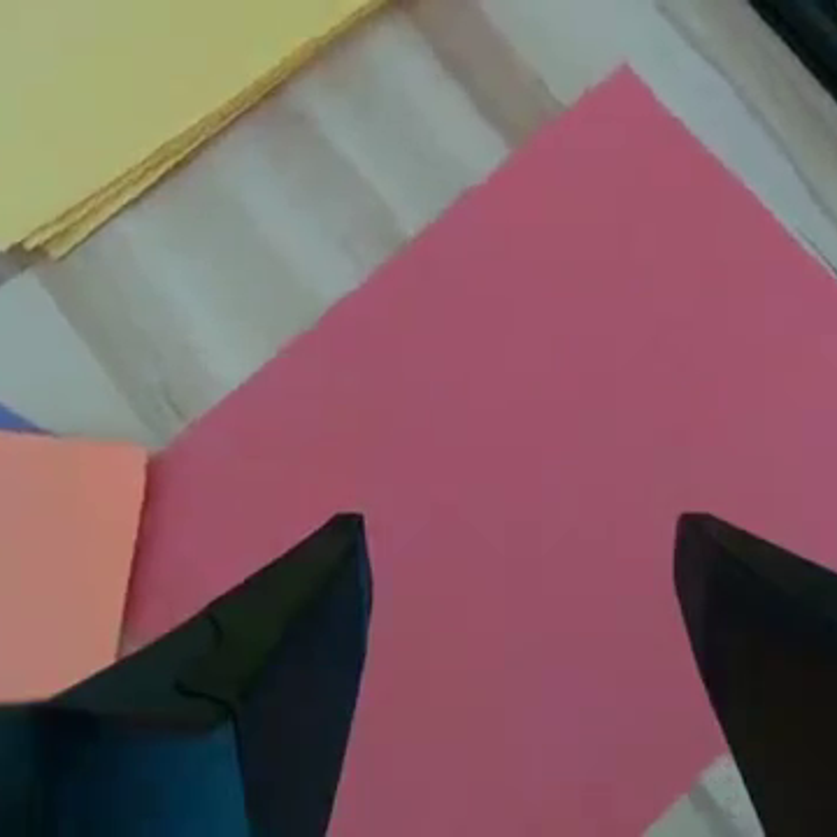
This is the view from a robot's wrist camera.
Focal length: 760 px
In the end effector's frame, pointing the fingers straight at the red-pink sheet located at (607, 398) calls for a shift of 1.9 inches to the right and 1.7 inches down.
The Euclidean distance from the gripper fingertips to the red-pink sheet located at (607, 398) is 8.0 inches.
